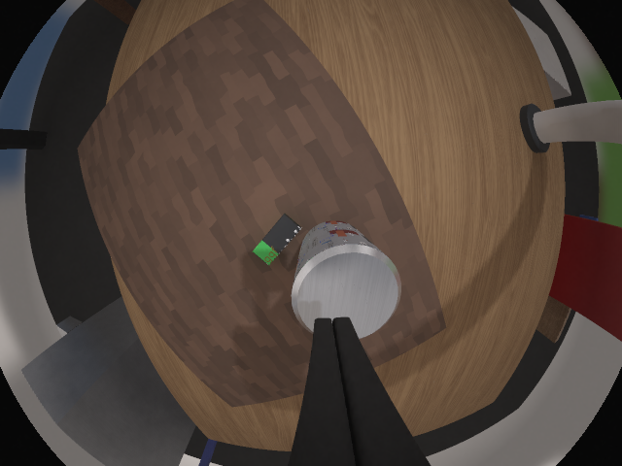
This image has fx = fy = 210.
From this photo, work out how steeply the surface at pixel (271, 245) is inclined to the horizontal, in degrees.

0

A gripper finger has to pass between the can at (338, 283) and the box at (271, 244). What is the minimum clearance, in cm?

0.9

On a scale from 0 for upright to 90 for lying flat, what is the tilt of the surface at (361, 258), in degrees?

89

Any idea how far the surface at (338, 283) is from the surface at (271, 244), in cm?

11.8

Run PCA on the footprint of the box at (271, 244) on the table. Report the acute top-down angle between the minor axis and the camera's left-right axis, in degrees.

39

